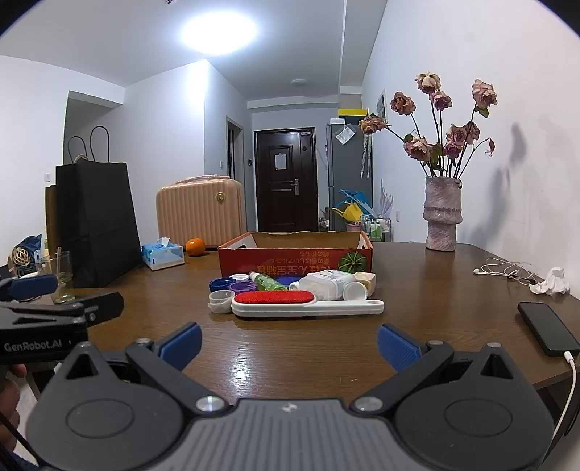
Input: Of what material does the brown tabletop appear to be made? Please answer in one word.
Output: Wood
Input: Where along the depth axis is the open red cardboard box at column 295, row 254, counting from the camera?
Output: 54 cm
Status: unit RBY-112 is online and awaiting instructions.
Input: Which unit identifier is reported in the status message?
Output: The reported unit identifier is RBY-112.
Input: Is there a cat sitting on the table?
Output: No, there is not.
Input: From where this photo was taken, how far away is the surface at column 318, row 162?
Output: 484 cm
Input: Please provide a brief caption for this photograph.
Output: A black robotic gripper faces a brown table holding an assortment of household items in a white-walled room.
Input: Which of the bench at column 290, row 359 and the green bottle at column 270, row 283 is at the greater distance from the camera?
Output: the green bottle
